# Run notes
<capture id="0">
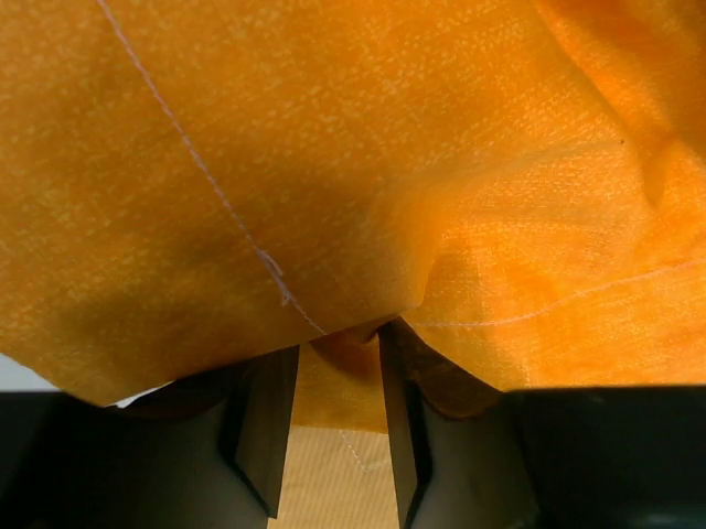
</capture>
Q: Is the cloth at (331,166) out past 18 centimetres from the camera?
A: Nope
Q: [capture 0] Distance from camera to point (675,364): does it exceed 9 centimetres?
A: Yep
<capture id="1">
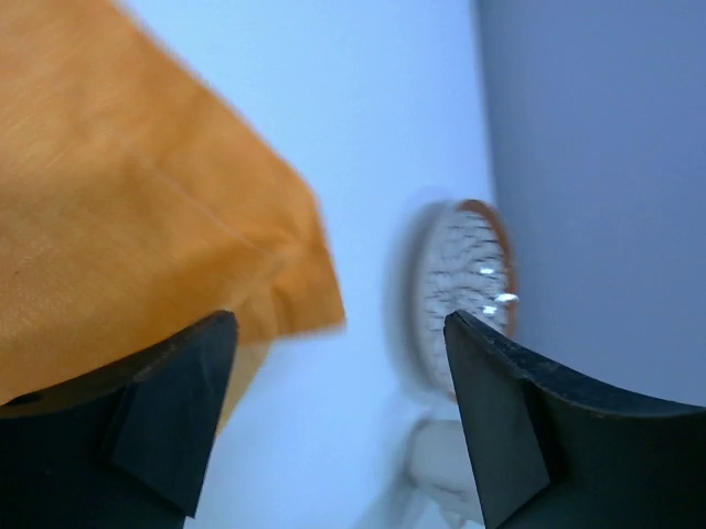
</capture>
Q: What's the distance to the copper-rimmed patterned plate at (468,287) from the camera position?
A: 45.3 centimetres
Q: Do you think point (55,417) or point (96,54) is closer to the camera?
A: Point (55,417)
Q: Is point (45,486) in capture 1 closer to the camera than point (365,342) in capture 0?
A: Yep
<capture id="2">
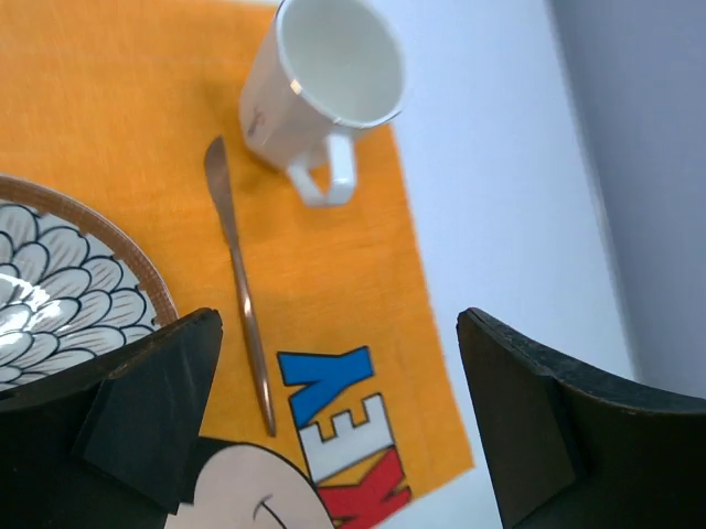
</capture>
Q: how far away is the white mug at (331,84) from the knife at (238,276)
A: 14.0 centimetres
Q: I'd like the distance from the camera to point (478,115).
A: 44.2 centimetres
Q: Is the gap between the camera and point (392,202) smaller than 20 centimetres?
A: Nope
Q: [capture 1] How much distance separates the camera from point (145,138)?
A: 20.1 centimetres
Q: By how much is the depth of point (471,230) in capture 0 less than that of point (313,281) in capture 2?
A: 18.3 centimetres
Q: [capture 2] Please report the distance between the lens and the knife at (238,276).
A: 29.5 centimetres
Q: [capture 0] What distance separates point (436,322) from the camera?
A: 15.0 centimetres
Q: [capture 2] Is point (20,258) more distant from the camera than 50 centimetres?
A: Nope
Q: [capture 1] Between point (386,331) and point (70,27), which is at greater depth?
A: Point (386,331)
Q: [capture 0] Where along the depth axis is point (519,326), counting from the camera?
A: 15.1 centimetres
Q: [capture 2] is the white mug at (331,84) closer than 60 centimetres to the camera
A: Yep
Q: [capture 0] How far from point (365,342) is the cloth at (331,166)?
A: 7.8 centimetres
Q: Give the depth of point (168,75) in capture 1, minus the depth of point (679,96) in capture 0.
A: 6.3 centimetres
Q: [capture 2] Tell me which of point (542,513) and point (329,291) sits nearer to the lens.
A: Point (542,513)
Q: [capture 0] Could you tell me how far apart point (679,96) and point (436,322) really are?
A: 11.4 centimetres
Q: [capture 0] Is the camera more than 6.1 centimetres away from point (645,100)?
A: Yep
